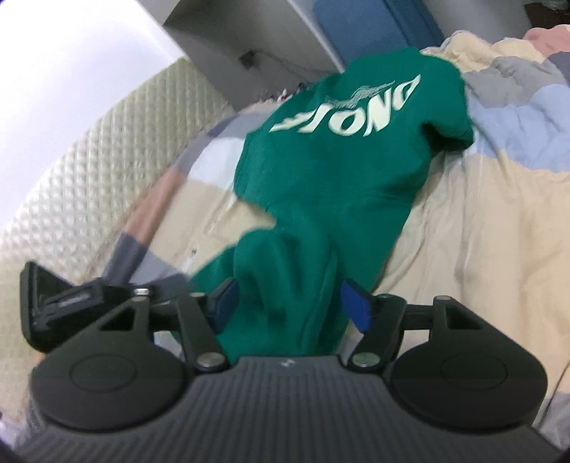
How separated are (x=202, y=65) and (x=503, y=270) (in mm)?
1616

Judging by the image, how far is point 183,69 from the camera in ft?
3.672

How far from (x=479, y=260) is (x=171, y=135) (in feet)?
3.962

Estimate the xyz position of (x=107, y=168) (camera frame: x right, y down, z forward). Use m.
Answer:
(-0.709, -0.221, 0.833)

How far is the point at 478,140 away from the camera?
286 mm

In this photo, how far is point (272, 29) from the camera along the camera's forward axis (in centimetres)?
129.9

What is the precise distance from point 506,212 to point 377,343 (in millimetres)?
249

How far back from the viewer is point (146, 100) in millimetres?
974

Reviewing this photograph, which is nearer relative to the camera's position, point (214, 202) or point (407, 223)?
point (407, 223)

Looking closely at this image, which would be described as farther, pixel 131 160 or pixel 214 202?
pixel 131 160

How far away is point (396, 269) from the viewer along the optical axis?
0.842 ft

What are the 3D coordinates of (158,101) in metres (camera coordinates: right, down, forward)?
(-0.607, -0.571, 1.020)

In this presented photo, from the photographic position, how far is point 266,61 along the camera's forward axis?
152.3 cm

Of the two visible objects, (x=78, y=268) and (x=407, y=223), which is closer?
(x=407, y=223)

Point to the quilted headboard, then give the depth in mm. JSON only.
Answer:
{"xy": [89, 171], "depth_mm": 772}

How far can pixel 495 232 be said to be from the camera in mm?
203

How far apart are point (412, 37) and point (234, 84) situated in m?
1.076

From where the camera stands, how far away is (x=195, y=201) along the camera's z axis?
0.676 metres
